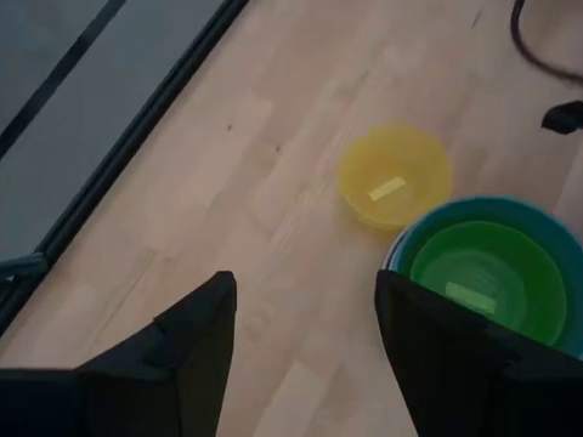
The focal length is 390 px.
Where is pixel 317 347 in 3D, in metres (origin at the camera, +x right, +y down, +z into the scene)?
(0.027, 0.136, 0.413)

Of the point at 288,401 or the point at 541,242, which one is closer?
the point at 541,242

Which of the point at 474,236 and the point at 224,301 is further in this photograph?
the point at 474,236

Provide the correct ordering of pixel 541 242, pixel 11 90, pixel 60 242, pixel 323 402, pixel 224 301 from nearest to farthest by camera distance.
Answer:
pixel 224 301 < pixel 541 242 < pixel 323 402 < pixel 60 242 < pixel 11 90

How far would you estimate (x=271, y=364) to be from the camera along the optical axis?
0.409 meters

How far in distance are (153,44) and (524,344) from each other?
1.690m

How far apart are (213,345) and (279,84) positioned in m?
0.491

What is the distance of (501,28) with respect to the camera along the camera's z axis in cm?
53.7

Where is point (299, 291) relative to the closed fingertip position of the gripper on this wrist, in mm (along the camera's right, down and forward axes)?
(3, 61, 324)

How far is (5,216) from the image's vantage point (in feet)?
4.170

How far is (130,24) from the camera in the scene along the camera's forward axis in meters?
1.536

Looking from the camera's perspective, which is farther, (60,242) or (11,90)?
(11,90)

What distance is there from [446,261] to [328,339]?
5.66 inches

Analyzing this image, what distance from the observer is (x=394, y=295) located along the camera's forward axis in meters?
0.094

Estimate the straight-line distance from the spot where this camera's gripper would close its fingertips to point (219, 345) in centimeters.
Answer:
3.4

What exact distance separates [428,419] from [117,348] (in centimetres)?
6.2

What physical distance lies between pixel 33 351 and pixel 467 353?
1.622ft

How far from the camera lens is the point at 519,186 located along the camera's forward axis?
0.462 metres

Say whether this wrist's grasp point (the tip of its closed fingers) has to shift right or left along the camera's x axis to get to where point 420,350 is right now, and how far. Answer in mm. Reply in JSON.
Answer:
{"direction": "right", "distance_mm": 22}

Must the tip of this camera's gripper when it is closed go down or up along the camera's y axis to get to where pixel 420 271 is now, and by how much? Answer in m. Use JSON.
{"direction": "down", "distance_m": 0.028}

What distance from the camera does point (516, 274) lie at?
14.29 inches

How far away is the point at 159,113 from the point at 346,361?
0.381m

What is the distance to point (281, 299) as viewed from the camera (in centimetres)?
43.2

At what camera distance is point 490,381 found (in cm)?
6.2

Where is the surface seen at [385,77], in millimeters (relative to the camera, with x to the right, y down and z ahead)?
(123, -185, 521)

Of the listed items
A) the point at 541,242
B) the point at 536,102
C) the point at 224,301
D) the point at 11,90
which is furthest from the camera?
the point at 11,90

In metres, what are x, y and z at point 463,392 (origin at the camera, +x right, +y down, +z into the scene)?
(0.030, 0.030, 0.069)
